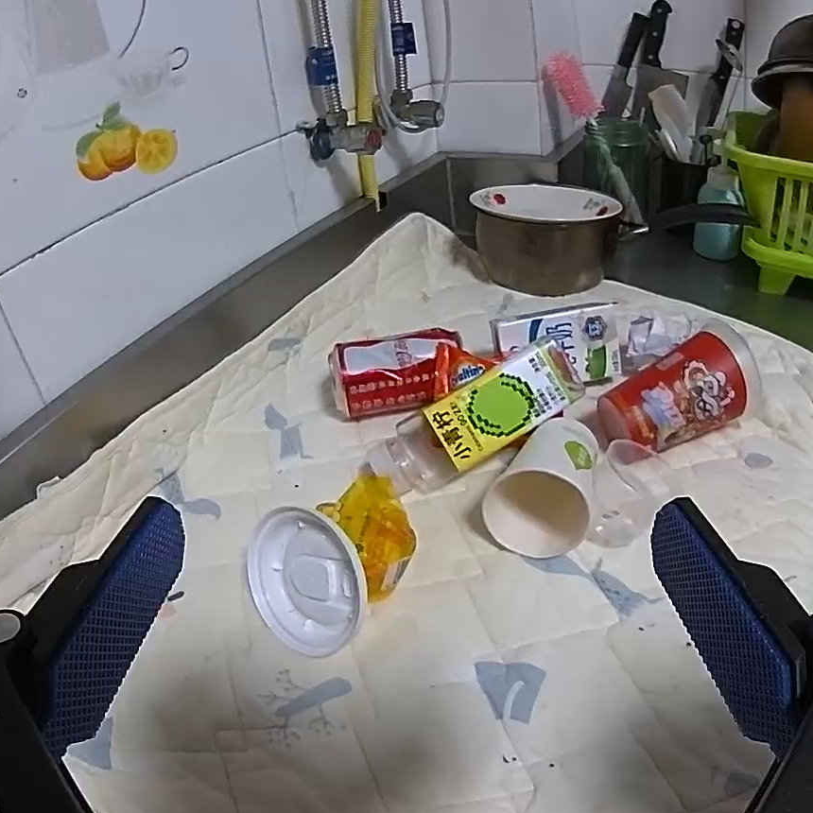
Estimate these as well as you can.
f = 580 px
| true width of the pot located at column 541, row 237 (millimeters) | 160 |
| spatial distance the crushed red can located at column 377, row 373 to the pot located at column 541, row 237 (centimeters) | 26.2 |
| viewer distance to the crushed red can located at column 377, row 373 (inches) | 18.7 |
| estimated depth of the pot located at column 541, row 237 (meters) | 0.621 |
